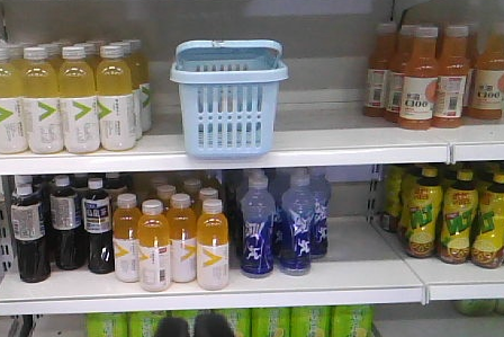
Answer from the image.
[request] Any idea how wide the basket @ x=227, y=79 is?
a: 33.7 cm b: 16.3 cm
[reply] b
